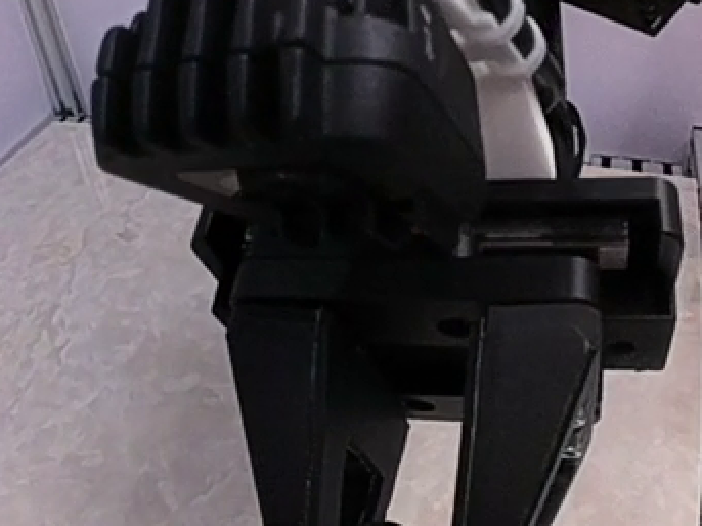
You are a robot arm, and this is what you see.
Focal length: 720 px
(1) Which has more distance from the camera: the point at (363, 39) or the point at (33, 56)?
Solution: The point at (33, 56)
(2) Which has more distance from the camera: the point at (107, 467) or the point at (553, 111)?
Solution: The point at (107, 467)
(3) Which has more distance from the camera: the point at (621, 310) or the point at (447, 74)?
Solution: The point at (621, 310)
